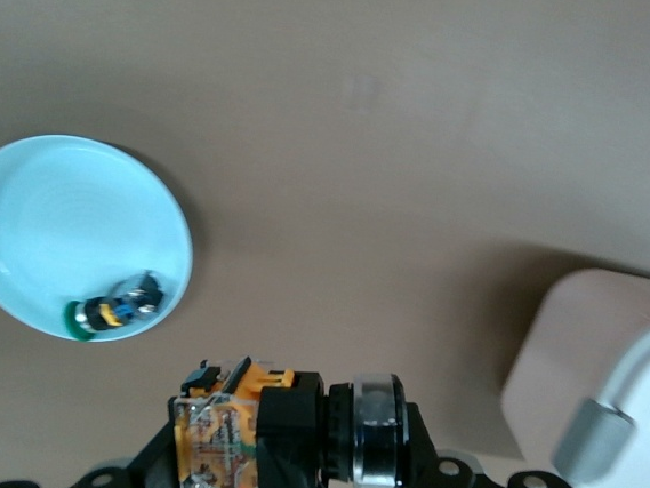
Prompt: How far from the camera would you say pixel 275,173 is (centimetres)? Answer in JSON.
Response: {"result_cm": 38.1}

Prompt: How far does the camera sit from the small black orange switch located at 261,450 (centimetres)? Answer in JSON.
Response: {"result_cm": 12.8}

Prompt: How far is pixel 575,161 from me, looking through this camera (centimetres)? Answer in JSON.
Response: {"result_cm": 39.5}

